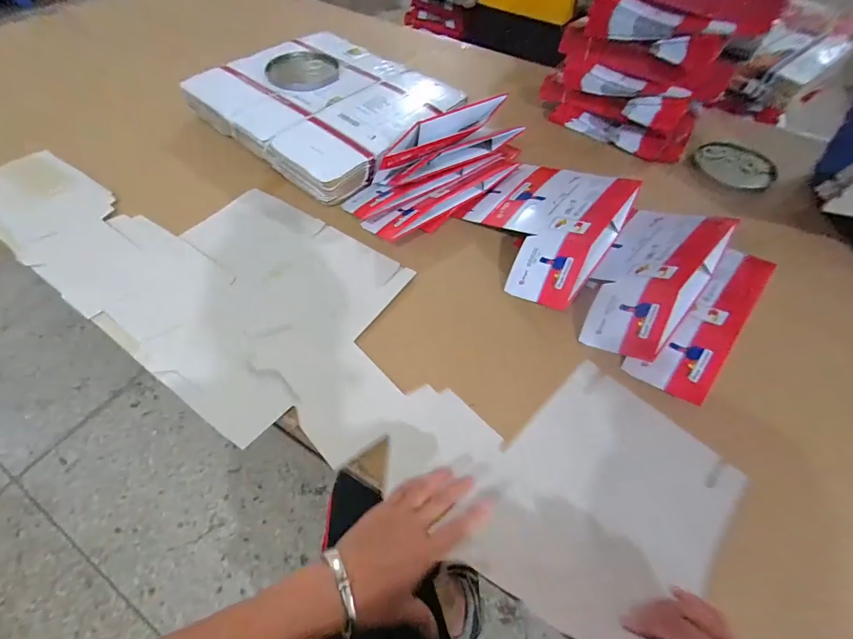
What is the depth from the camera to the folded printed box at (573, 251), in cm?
67.8
